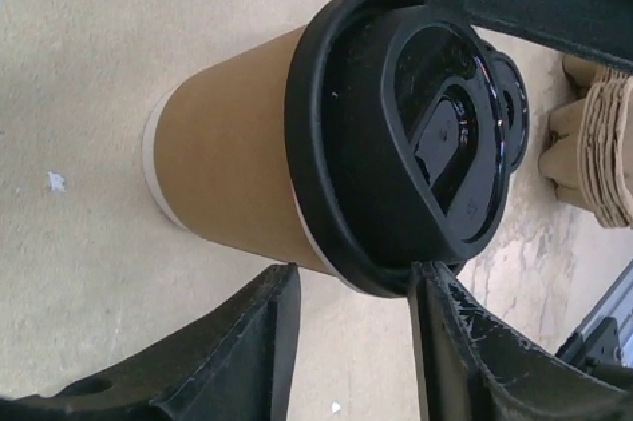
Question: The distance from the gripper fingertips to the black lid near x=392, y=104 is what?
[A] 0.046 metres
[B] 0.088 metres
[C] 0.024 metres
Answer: [A]

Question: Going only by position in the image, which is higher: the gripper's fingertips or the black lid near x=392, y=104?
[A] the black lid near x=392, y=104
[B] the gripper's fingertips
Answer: [A]

